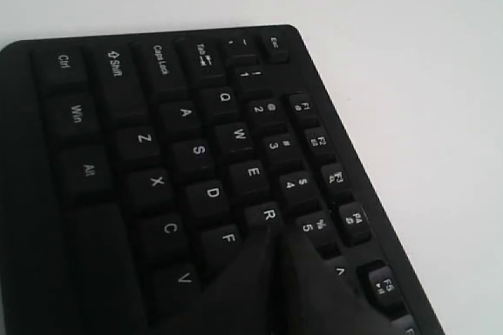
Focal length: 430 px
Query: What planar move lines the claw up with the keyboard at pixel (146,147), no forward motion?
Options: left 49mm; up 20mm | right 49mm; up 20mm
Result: left 49mm; up 20mm
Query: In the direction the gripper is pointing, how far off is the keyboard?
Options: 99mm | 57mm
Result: 57mm
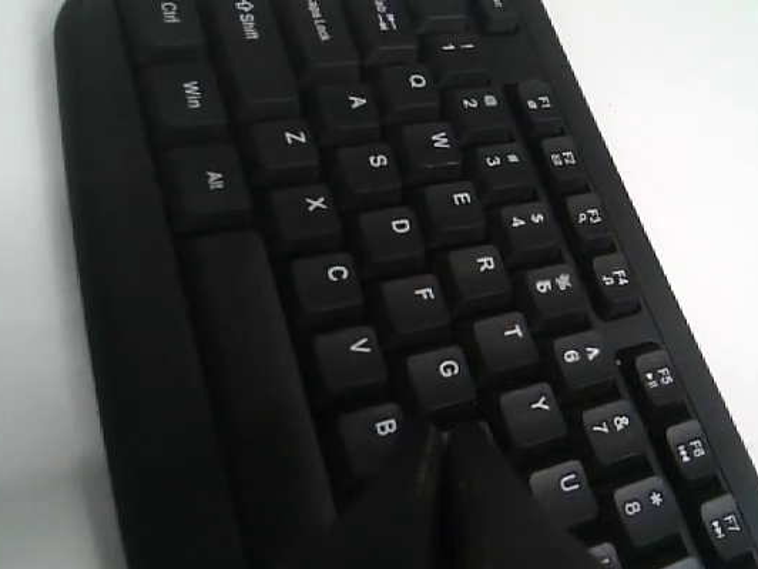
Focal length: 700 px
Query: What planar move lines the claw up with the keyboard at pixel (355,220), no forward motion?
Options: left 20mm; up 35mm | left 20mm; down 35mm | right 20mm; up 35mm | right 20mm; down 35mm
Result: left 20mm; up 35mm
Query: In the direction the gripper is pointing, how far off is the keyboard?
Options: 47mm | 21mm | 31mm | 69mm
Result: 69mm
